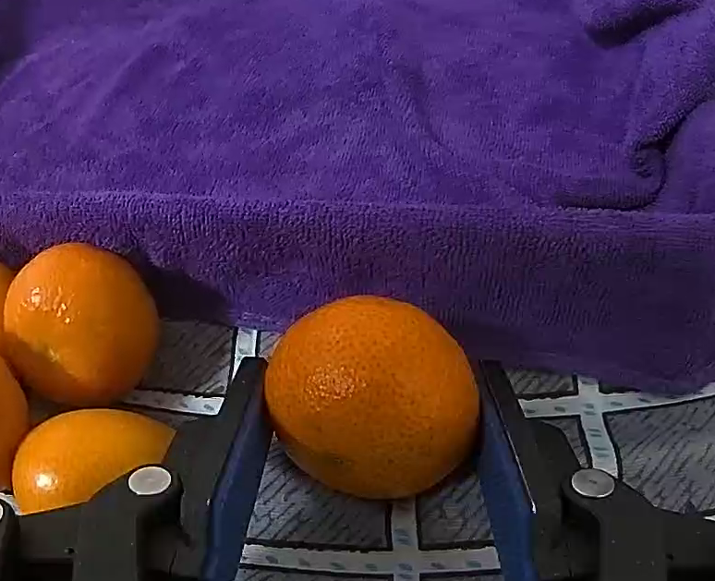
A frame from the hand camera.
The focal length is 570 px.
- The surface at (x=290, y=396) is less than 4.3 cm from camera, true? Reply YES or NO.
- NO
- The surface at (x=103, y=467) is further than the surface at (x=232, y=538) by how much?
- 2.3 cm
- How much more distant than the surface at (x=127, y=281) is the surface at (x=187, y=172)?
- 5.2 cm
